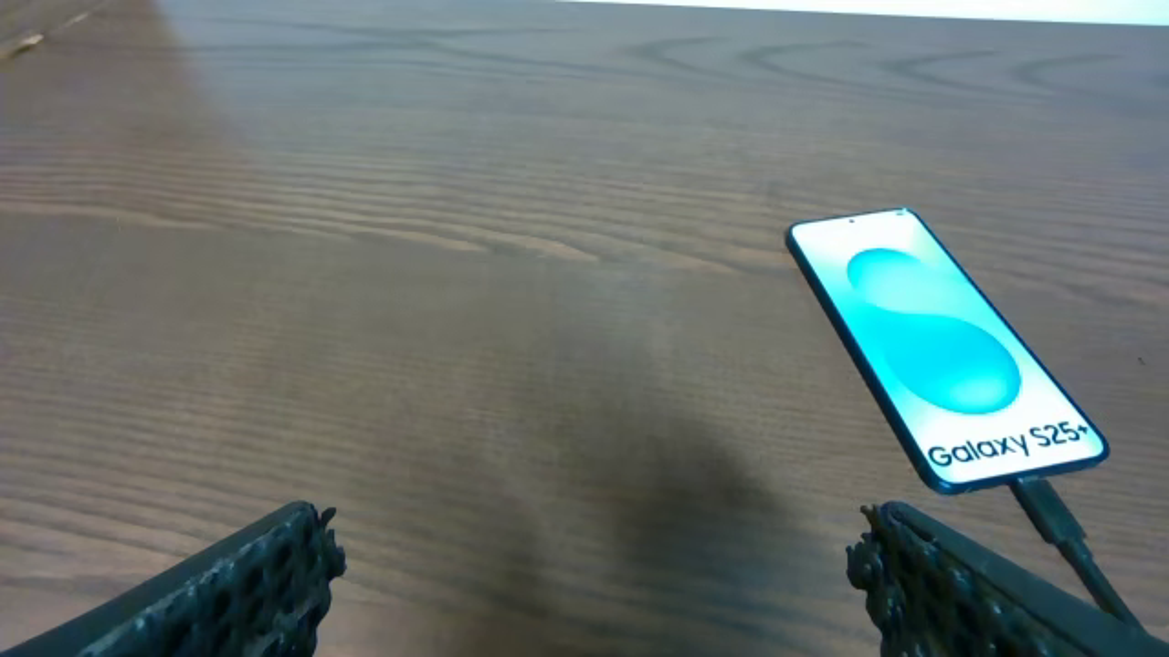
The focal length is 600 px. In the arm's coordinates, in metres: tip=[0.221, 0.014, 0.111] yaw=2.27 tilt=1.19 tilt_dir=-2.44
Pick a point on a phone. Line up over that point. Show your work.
Phone: at (983, 417)
Going straight down, the gripper lands: below the image
Offset right in the image ~ 0.161 m
Offset up in the image ~ 0.096 m
Image right, in the arm's axes = (cos(yaw), sin(yaw)) = (cos(2.27), sin(2.27)) = (-0.644, 0.765)
Image up, in the arm's axes = (-sin(yaw), cos(yaw)) = (-0.765, -0.644)
Move = offset right * image right + offset up * image up = 0.161 * (-0.644, 0.765) + 0.096 * (-0.765, -0.644) = (-0.177, 0.061) m
Target = tip + move = (0.221, 0.014) + (-0.177, 0.061) = (0.044, 0.075) m
Distance to move = sqrt((-0.177)**2 + 0.061**2) = 0.187 m
Lined up before the move (within 0.02 m)? 0.187 >= 0.02, so no
